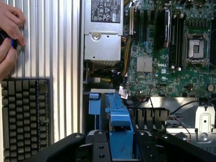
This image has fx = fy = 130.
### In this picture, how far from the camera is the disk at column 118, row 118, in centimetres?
12.6 centimetres, roughly.

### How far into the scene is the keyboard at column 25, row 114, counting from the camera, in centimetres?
The depth is 36.1 centimetres.

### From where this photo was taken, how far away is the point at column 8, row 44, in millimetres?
Depth: 329 millimetres.

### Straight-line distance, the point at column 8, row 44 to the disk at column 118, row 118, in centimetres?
I'd say 35.2 centimetres.

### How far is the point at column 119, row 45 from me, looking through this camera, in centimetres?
23.0 centimetres, roughly.

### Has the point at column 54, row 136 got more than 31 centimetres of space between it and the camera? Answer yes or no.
Yes

